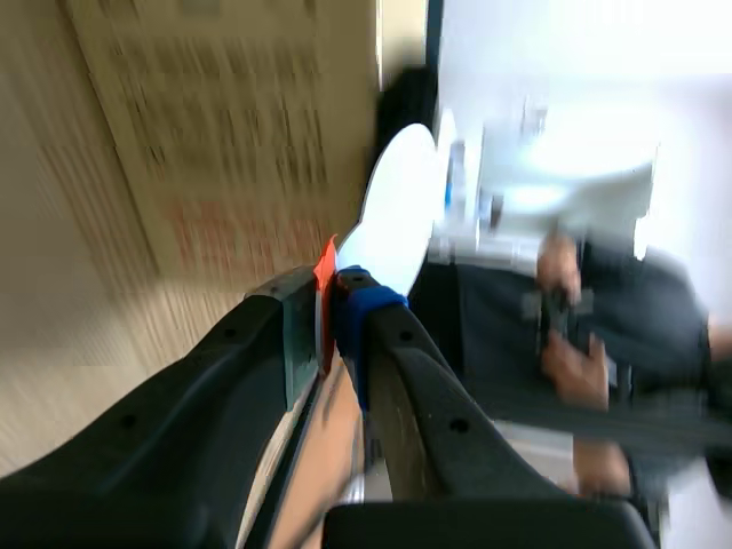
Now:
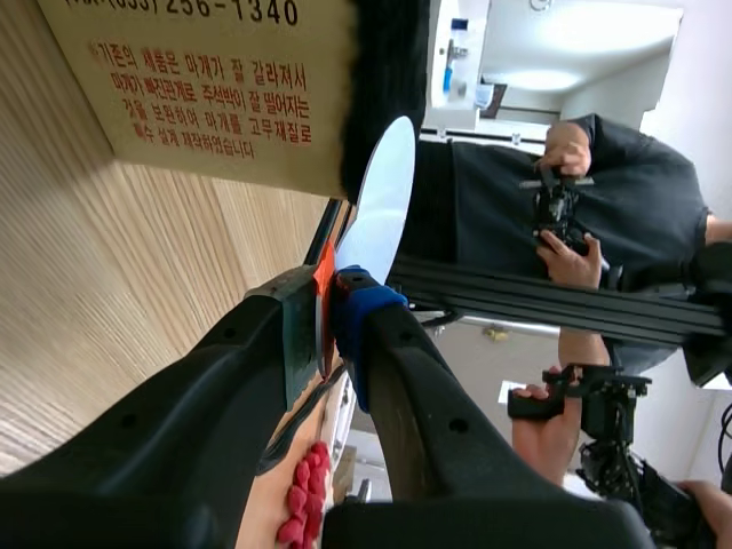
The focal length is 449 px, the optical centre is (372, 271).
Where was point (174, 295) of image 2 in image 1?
hidden
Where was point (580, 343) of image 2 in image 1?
[596, 452]
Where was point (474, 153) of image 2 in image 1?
[477, 268]
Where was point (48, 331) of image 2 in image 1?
hidden
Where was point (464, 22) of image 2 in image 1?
[462, 144]
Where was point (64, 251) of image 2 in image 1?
[107, 359]
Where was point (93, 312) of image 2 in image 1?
hidden
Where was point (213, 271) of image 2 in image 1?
hidden
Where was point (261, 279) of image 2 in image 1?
hidden
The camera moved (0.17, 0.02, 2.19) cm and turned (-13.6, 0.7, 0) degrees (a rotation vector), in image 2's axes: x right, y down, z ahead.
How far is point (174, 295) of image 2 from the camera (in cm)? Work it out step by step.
In image 1: hidden, so can't triangulate
Depth ≈ 23.4 cm
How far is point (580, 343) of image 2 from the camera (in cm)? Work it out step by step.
In image 1: (596, 452)
Lens distortion: small
Corrected for the turn = (596, 452) rotated by (13.6, -0.7, 0) degrees = (575, 336)
Parallax in y = 336 − 343 = -7 px, too small to triangulate
Depth ≈ 81.9 cm
